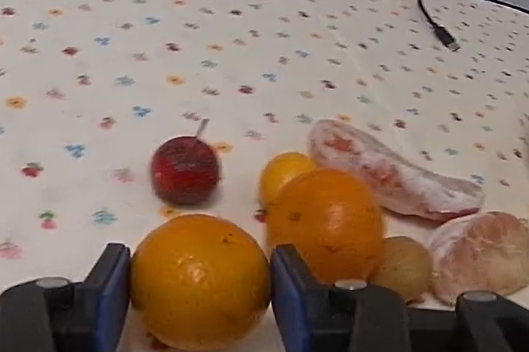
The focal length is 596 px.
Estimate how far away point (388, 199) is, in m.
0.241
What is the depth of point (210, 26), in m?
0.340
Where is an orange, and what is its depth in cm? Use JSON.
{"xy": [198, 281], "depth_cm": 13.7}
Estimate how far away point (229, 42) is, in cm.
33.2
